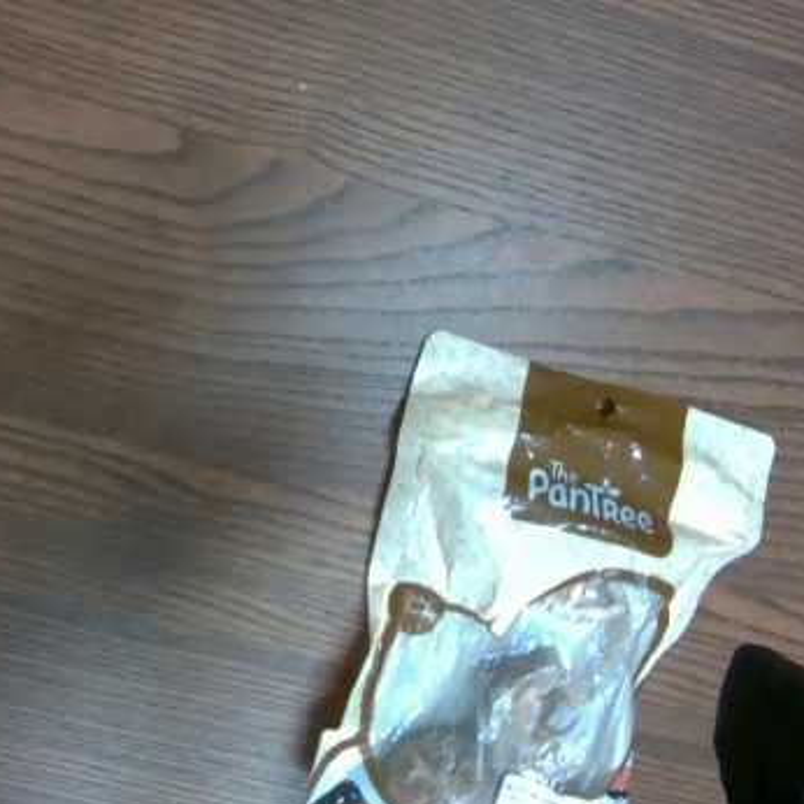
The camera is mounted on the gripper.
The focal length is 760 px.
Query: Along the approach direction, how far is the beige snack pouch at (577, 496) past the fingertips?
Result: ~0.177 m
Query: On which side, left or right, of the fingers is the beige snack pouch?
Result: Right
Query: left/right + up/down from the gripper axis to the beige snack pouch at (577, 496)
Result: Right by 0.104 m, then down by 0.081 m
